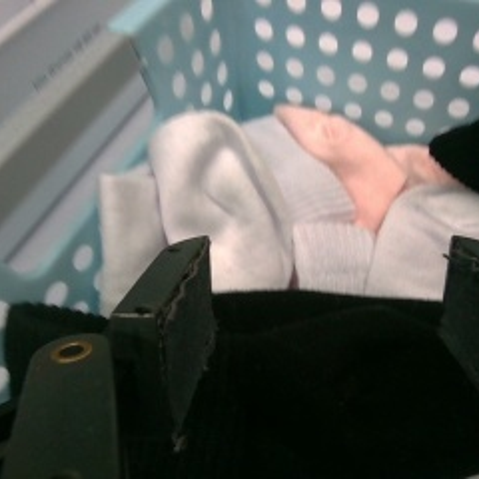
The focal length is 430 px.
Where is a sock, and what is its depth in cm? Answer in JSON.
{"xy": [222, 202], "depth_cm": 15.4}
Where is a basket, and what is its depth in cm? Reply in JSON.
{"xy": [416, 64], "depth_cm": 17.5}
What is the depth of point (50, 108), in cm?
12.2
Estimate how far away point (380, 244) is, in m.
0.153
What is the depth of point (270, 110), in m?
0.221
